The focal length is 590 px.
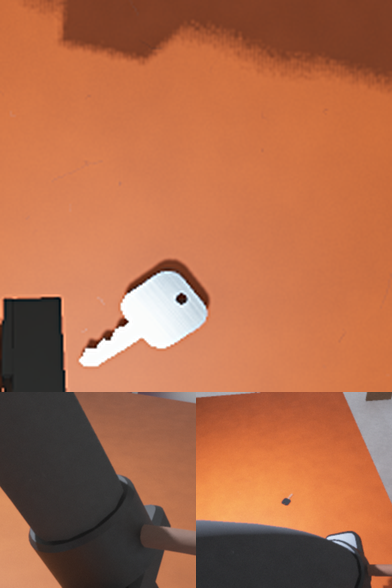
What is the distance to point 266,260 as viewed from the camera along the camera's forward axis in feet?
0.63

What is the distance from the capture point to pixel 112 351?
0.646 ft

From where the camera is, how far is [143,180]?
18.4 centimetres

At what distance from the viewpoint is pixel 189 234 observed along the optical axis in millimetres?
189

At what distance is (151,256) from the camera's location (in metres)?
0.19

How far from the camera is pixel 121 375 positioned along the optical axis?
0.20m

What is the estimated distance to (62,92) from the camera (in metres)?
0.18
